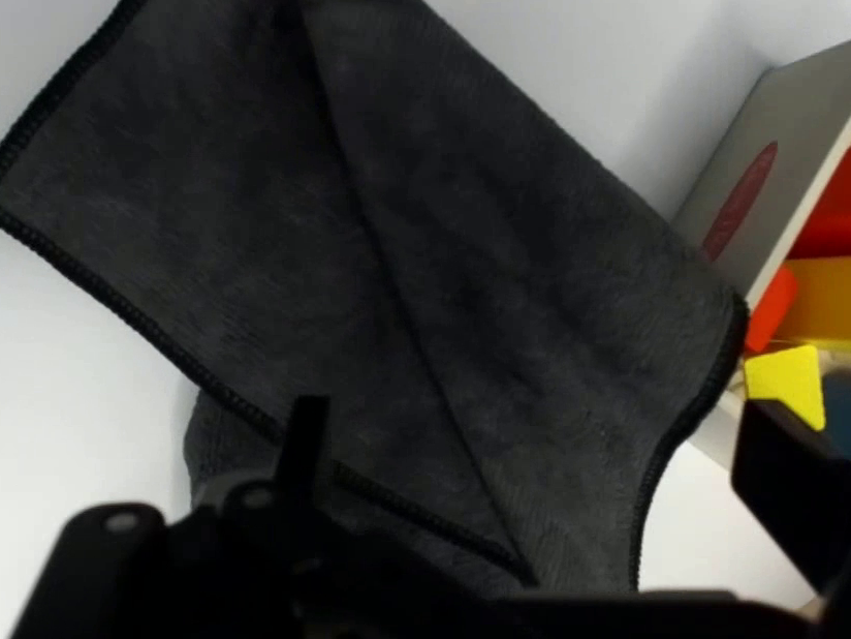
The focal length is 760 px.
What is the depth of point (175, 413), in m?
0.240
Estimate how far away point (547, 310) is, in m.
0.233
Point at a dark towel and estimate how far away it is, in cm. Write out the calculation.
Position in the image: (278, 168)
Edges: (88, 42), (640, 541)
Apparent size = √((640 − 88)² + (541 − 42)²) = 744 px
Actual size ≈ 23.9 cm
Depth = focal length × actual size ÷ apparent size = 760 × 23.9 ÷ 744 = 24.4 cm
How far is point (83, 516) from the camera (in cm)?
10.8
